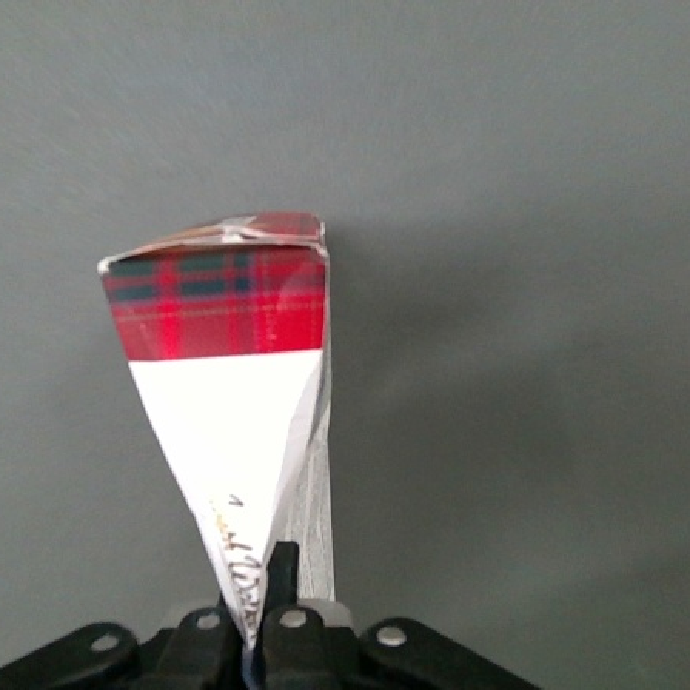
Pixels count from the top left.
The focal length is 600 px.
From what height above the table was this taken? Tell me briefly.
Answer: The lens's height over the table is 253 mm.
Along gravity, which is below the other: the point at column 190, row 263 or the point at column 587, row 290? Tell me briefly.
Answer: The one that's lower is the point at column 587, row 290.
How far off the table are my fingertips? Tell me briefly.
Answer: To bring its tips level with the table, the hand must descend 112 mm.
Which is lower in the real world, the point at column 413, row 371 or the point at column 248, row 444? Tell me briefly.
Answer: The one that's lower is the point at column 413, row 371.
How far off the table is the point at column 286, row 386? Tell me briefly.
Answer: Relative to the table, the height of the point at column 286, row 386 is 126 mm.
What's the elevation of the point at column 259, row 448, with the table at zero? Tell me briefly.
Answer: Relative to the table, the height of the point at column 259, row 448 is 131 mm.
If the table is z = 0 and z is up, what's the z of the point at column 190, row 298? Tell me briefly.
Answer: The point at column 190, row 298 is 121 mm above the table.
